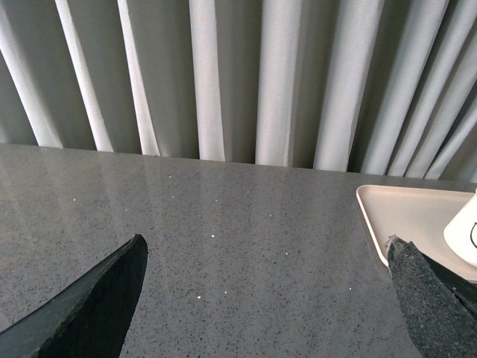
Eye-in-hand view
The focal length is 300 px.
Still short of the mug after the jaws advance 10 centimeters straight ahead? Answer yes or no. -> Yes.
Give the lateral move that would center the gripper on the mug. -> Close to 30.0 centimeters to the right.
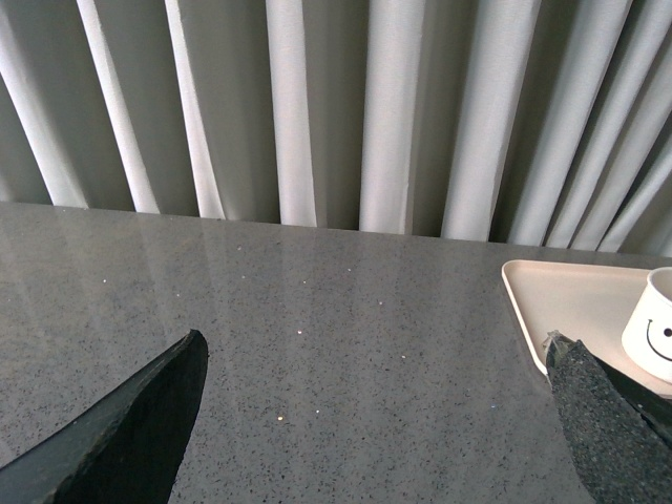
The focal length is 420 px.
Still short of the mug after the jaws advance 50 centimeters straight ahead? Answer yes or no. -> No.
Give the lateral move that would center the gripper on the mug. -> Close to 30.1 centimeters to the right.
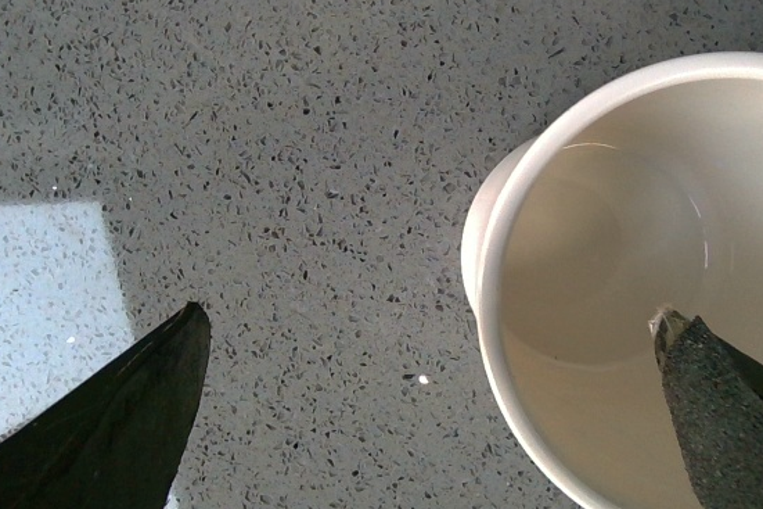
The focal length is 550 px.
Still short of the mug after the jaws advance 3.9 centimeters straight ahead? Answer yes or no. -> Yes.
Give the lateral move that would center the gripper on the mug. -> Close to 8.7 centimeters to the right.
